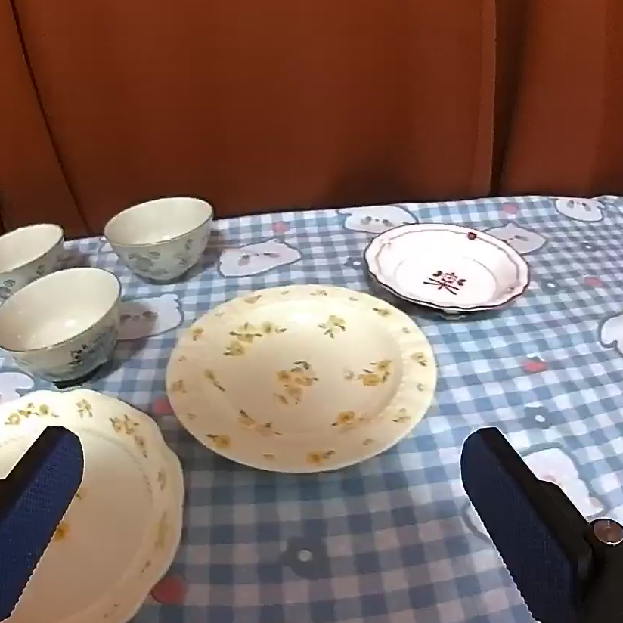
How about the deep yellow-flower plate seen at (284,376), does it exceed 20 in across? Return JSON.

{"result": false}

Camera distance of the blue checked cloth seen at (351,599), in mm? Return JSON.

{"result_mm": 230}

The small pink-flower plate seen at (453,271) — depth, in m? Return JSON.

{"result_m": 0.497}

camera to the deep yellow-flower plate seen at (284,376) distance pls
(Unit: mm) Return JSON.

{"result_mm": 385}

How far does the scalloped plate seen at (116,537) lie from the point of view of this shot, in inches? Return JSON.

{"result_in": 10.3}

